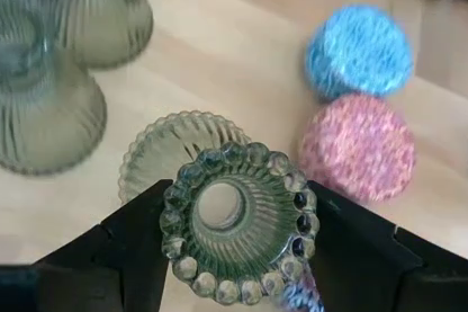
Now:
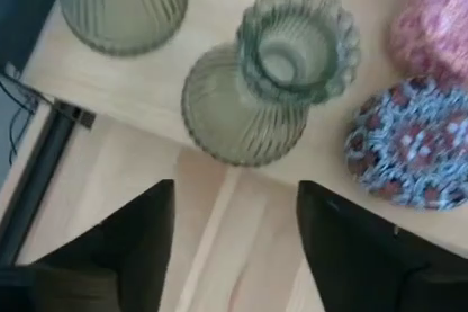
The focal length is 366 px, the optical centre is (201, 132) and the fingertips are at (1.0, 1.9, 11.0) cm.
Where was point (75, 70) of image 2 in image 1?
out of view
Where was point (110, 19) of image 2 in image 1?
[25, 144]
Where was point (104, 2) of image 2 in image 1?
[17, 130]
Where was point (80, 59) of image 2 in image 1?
out of view
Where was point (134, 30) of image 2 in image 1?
[50, 152]
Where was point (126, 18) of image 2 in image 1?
[42, 142]
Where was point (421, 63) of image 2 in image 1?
[322, 184]
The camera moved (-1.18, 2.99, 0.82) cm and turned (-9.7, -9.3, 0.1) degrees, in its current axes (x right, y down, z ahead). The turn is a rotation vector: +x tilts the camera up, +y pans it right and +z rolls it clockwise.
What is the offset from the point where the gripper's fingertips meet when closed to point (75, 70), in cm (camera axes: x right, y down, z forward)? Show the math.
Same point in image 1: out of view, so can't triangulate
Estimated depth ≈ 19.3 cm
Right of the camera = (x - centre x) * depth / focal length = (75 - 201) * 19.3 / 366 = -6.6 cm
Down from the camera = (y - centre y) * depth / focal length = (70 - 132) * 19.3 / 366 = -3.3 cm
Offset = (right, down, depth) - fingertips = (-6.6, -3.3, 19.3) - (1.0, 1.9, 11.0) = (-7.6, -5.2, 8.3) cm
If I closed now, would that point be between the fingertips? no
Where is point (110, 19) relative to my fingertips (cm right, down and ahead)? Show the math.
Same point in image 1: (25, 144)
Lens distortion: small
Without the rotation = (25, 144) rotated by (9.7, 9.3, -0.1) degrees = (92, 83)
Parallax in y = 83 - 19 = 64 px
Pixels from centre = 83 - 132 = -49 px
Depth = (focal length * move down - pixels from centre * move ahead) / parallax = (366 * 2.99 - (-49) * 0.82) / 64 = (1094.34 - (-40.18)) / 64 = 1134.52 / 64 = 17.7 cm
Right of the camera = (x - centre x) * depth / focal length = (110 - 201) * 17.7 / 366 = -4.4 cm
Down from the camera = (y - centre y) * depth / focal length = (19 - 132) * 17.7 / 366 = -5.5 cm
Offset = (right, down, depth) - fingertips = (-4.4, -5.5, 17.7) - (1.0, 1.9, 11.0) = (-5.4, -7.4, 6.7) cm
If I closed now, would that point be between the fingertips? no
